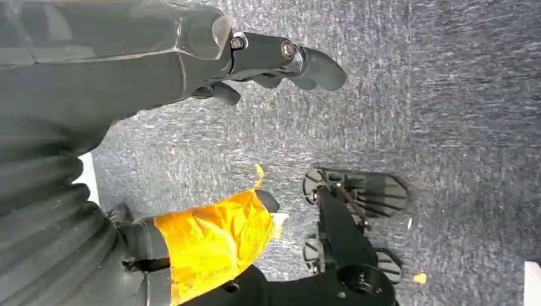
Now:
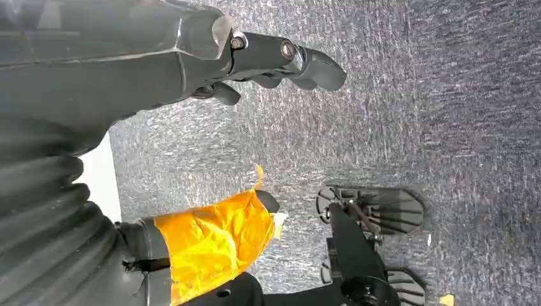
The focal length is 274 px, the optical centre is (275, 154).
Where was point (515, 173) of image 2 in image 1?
[495, 165]
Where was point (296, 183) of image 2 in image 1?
[284, 164]
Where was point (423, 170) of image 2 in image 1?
[410, 157]
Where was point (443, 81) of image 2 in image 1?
[437, 70]
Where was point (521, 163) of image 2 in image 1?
[502, 155]
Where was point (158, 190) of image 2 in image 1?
[138, 164]
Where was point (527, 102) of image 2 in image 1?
[515, 98]
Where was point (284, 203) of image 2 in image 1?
[270, 183]
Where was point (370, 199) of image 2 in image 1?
[356, 183]
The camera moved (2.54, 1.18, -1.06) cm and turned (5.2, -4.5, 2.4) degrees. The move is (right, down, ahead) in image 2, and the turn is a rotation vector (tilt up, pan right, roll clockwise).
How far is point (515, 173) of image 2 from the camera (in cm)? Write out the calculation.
Match in image 1: (495, 165)
Lens distortion: small
With the camera's turn undone = (495, 165) rotated by (-5.2, 4.5, -2.4) degrees = (535, 181)
Shift in x = 535 - 515 = 20 px
Pixels from centre = 535 - 275 = 260 px
Depth = (focal length * move right - pixels from centre * move ahead) / shift = (274 * 2.54 - 260 * (-1.06)) / 20 = (695.96 - (-275.6)) / 20 = 971.56 / 20 = 48.6 cm
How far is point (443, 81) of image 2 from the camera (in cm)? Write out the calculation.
Match in image 1: (437, 70)
Lens distortion: small
With the camera's turn undone = (437, 70) rotated by (-5.2, 4.5, -2.4) degrees = (460, 86)
Shift in x = 460 - 443 = 17 px
Pixels from centre = 460 - 275 = 185 px
Depth = (focal length * move right - pixels from centre * move ahead) / shift = (274 * 2.54 - 185 * (-1.06)) / 17 = (695.96 - (-196.1)) / 17 = 892.06 / 17 = 52.5 cm
